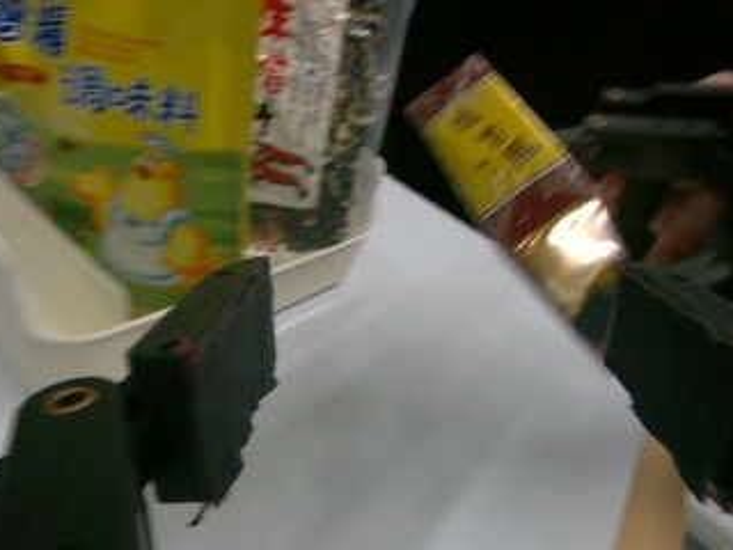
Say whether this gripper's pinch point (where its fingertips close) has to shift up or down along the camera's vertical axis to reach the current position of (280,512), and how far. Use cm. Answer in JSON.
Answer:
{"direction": "down", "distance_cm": 9.9}

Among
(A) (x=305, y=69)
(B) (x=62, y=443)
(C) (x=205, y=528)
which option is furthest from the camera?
(A) (x=305, y=69)

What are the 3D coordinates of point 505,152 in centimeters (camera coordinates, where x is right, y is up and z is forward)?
(3.7, 3.2, 13.0)

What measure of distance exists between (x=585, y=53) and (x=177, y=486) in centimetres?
120.6

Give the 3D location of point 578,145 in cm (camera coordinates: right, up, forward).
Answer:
(7.7, 4.7, 17.7)

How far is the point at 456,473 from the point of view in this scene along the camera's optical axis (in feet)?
0.88

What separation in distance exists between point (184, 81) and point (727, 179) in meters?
0.22

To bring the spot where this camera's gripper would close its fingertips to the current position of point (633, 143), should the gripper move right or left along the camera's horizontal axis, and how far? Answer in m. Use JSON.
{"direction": "right", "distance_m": 0.082}

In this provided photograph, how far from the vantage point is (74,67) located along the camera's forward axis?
21.2 centimetres

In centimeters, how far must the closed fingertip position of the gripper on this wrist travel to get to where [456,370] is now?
23.8

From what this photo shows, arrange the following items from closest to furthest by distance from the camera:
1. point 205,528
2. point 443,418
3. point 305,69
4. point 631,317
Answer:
point 631,317
point 205,528
point 305,69
point 443,418

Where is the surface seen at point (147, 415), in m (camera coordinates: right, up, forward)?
(-0.029, -0.019, 0.068)

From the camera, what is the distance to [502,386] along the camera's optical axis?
338 millimetres

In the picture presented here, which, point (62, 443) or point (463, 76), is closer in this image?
point (62, 443)

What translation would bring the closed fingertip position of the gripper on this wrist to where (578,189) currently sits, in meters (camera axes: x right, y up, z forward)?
(0.038, 0.030, 0.012)

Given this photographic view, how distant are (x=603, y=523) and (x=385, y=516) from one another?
13.1cm

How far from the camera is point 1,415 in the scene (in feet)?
0.73

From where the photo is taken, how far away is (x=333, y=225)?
326mm

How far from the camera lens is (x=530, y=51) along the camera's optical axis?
3.659 ft

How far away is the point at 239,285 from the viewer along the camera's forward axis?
8.7cm

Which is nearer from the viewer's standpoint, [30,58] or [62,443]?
[62,443]

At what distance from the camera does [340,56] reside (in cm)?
27.6

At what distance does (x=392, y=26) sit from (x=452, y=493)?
10.10 inches

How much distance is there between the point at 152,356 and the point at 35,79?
0.689 feet

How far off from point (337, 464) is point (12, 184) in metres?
0.21

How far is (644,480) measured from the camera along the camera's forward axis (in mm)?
315

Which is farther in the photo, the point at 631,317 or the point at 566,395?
the point at 566,395
